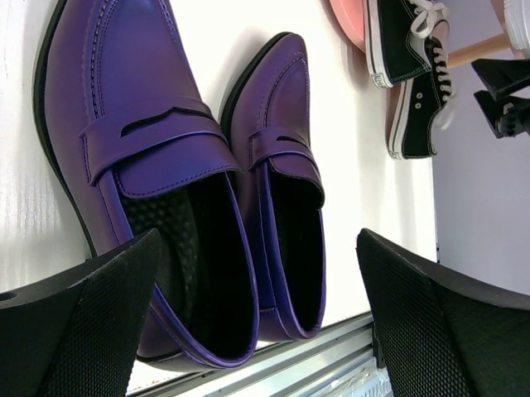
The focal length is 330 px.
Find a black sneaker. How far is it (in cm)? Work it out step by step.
Position in the image: (422, 102)
Edges: (413, 158), (445, 20)
Span in the image = sqrt((445 - 413)^2 + (158 - 20)^2) = 142 px
True span ≈ 21.3 cm
Distance = focal length * true span / span in the image = 330 * 21.3 / 142 = 49.5 cm
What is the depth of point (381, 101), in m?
0.566
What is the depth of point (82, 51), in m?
0.193
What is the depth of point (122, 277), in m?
0.110
